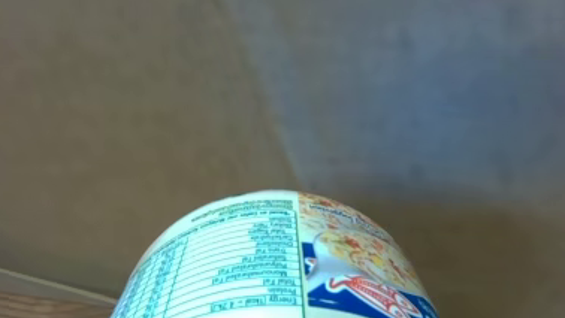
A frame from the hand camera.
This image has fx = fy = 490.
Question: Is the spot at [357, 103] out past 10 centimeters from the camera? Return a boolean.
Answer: True

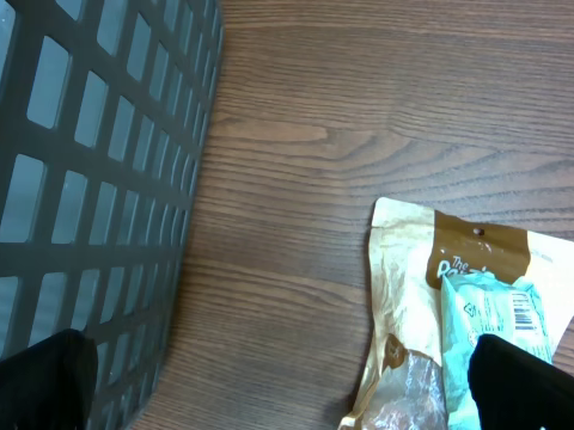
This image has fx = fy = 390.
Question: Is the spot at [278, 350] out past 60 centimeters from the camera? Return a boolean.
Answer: False

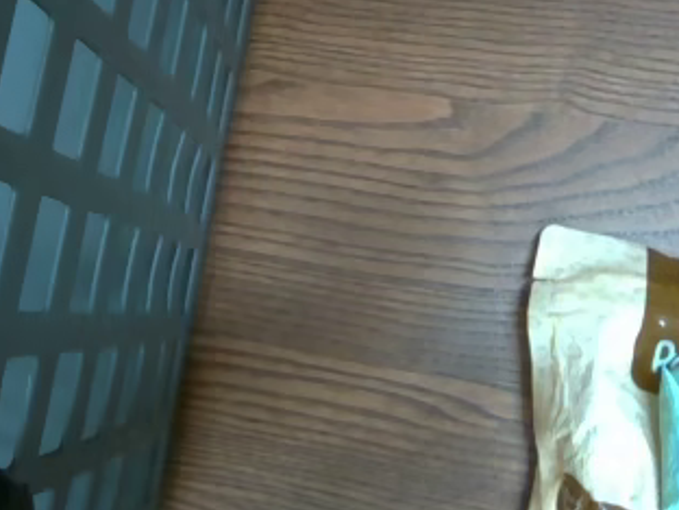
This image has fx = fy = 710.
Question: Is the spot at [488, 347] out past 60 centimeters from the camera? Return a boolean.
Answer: False

